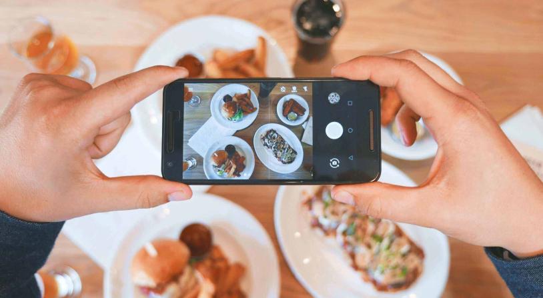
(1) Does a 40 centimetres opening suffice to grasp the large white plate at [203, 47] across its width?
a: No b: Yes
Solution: b
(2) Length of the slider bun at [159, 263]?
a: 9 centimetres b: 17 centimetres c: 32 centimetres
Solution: a
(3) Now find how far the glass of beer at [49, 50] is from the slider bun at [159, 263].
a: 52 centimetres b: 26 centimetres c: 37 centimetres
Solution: c
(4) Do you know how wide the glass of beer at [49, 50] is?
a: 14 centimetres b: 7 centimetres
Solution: b
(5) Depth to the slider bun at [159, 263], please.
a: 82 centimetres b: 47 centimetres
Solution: a
